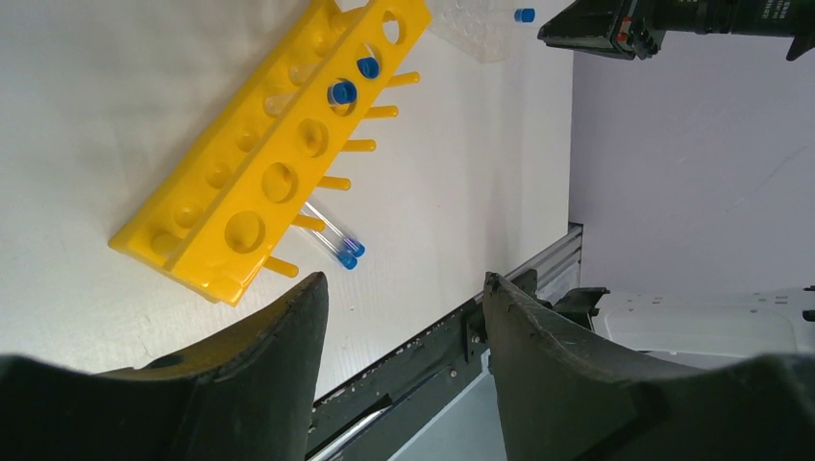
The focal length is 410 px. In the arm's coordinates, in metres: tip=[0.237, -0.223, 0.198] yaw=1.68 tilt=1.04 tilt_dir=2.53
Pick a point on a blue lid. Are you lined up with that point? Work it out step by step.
Blue lid: pixel (369, 66)
Spot straight below the gripper: (262, 243)
Gap right in the image ≈ 0.077 m
Gap up in the image ≈ 0.100 m
Image right, in the arm's axes = (cos(yaw), sin(yaw)) = (cos(1.68), sin(1.68)) = (-0.109, 0.994)
Image up, in the arm's axes = (-sin(yaw), cos(yaw)) = (-0.994, -0.109)
Move = gap right × image right + gap up × image up = 0.077 × (-0.109, 0.994) + 0.100 × (-0.994, -0.109) = (-0.108, 0.066) m
Goal = tip + move = (0.237, -0.223) + (-0.108, 0.066) = (0.129, -0.157) m
Length of the move = √((-0.108)² + 0.066²) = 0.127 m
Lined up (within 0.02 m)? 0.127 ≥ 0.02, so no
